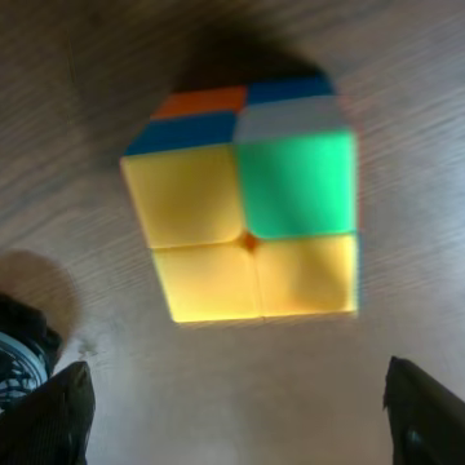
**Question:** How wide should I open the fingers to get around the block located at (308, 266)? Answer in mm.
**Answer:** about 23 millimeters

**Question:** Tell me the distance between the camera and the multicoloured puzzle cube located at (239, 160). Answer in mm.
**Answer:** about 87 millimeters

**Question:** Tell me how far into the scene the block located at (308, 266) sits, measured from the camera. Answer in mm.
**Answer:** about 98 millimeters

